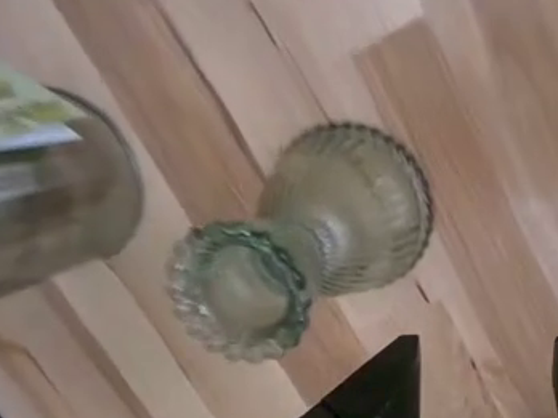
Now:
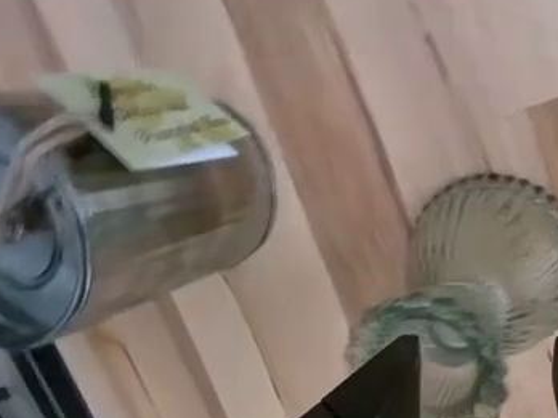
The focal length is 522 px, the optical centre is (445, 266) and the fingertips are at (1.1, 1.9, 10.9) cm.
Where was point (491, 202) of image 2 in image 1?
[332, 150]
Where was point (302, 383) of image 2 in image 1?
[205, 358]
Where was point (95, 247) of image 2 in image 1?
out of view
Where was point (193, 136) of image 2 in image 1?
[19, 120]
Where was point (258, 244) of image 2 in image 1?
[133, 225]
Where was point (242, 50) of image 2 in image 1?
[76, 37]
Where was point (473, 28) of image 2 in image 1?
out of view
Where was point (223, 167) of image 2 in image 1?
[68, 150]
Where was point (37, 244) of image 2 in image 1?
out of view
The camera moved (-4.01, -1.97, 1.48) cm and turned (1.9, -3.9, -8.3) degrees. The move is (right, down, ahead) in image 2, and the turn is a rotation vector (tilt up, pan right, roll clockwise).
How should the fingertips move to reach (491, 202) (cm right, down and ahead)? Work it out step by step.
Match in image 1: (332, 150)
Lens distortion: small
Corrected for the turn = (332, 150) rotated by (-1.9, 3.9, 8.3) degrees = (386, 157)
Disparity in x = 386 - 491 = -105 px
Pixels from centre = 386 - 445 = -59 px
Depth = (focal length * move right - pixels from centre * move ahead) / disparity = (522 * (-4.01) - (-59) * 1.48) / (-105) = (-2093.22 - (-87.32)) / (-105) = -2005.9 / (-105) = 19.1 cm
Right of the camera = (x - centre x) * depth / focal length = (491 - 445) * 19.1 / 522 = 1.7 cm
Down from the camera = (y - centre y) * depth / focal length = (202 - 266) * 19.1 / 522 = -2.3 cm
Offset = (right, down, depth) - fingertips = (1.7, -2.3, 19.1) - (1.1, 1.9, 10.9) = (0.6, -4.2, 8.2) cm
Would closing now pinch that exact spot? no
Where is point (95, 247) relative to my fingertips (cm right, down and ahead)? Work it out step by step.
Match in image 1: out of view, so can't triangulate
Depth by eye: about 14.7 cm
Right of the camera = (x - centre x) * depth / focal length = (95 - 445) * 14.7 / 522 = -9.9 cm
Down from the camera = (y - centre y) * depth / focal length = (247 - 266) * 14.7 / 522 = -0.5 cm
Offset = (right, down, depth) - fingertips = (-9.9, -0.5, 14.7) - (1.1, 1.9, 10.9) = (-11.0, -2.4, 3.8) cm
Would closing now pinch that exact spot? no
